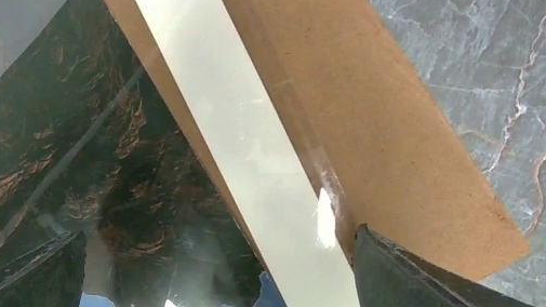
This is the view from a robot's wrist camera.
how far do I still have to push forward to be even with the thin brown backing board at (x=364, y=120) 29 millimeters
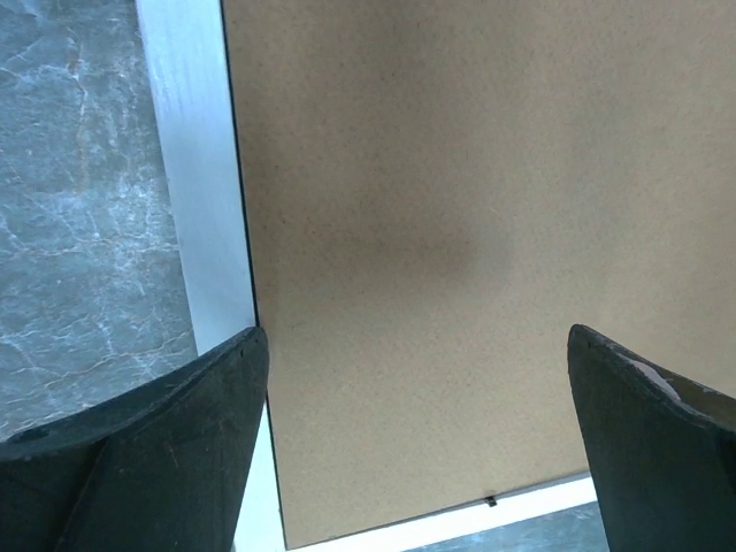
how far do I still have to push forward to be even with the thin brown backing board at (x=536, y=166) 56 millimeters
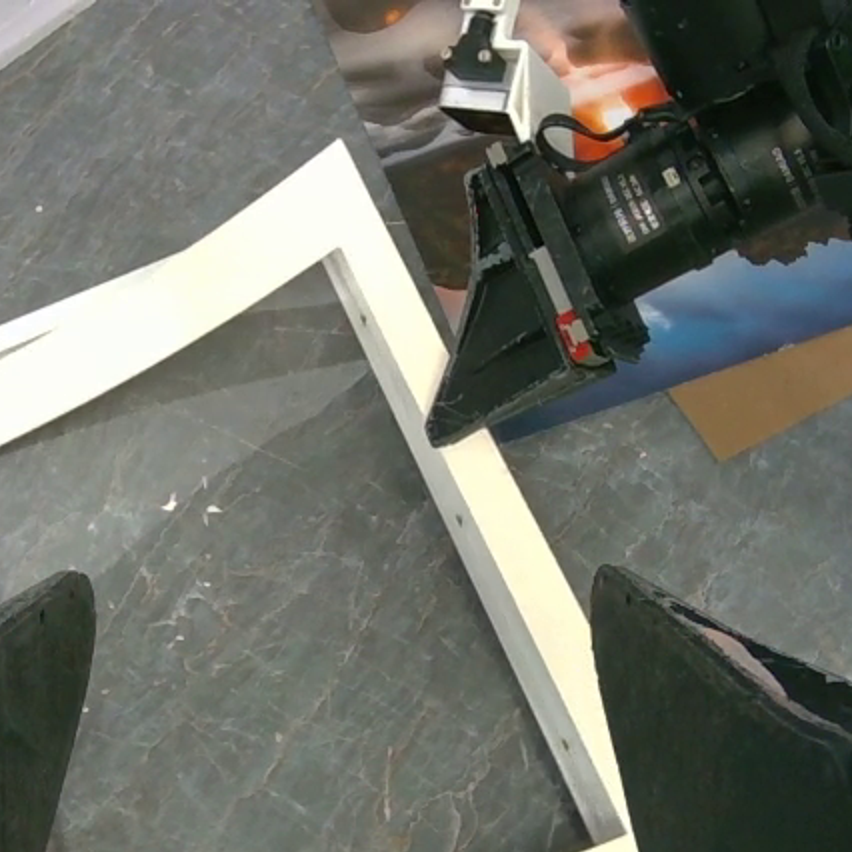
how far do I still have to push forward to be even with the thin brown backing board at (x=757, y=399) 251 millimeters
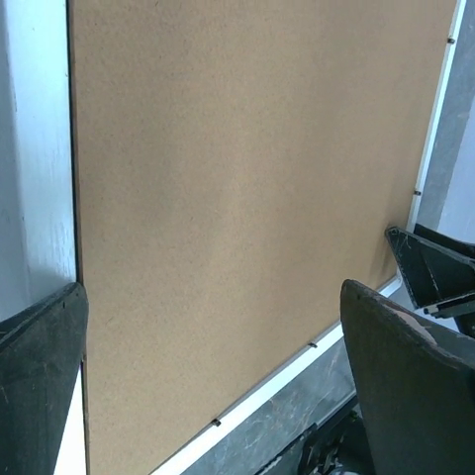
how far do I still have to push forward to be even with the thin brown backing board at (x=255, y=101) 104 millimeters
